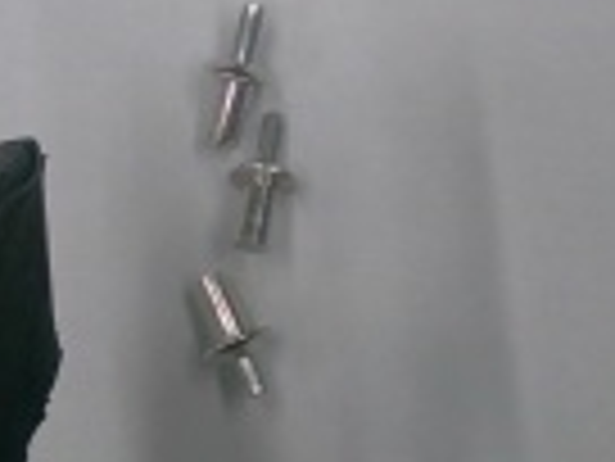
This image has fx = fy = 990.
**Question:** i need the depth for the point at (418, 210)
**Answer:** About 13.6 cm

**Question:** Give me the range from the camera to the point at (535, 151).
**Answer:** About 13.7 cm

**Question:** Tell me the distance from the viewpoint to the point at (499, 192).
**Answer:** About 13.7 cm

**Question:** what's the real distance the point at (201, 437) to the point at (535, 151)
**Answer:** About 6.0 cm

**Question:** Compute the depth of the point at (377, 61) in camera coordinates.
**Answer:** About 13.5 cm

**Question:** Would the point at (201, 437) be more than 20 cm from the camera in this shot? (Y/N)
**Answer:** N

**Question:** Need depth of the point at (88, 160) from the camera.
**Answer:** About 13.4 cm

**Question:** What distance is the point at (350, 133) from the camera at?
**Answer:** About 13.5 cm

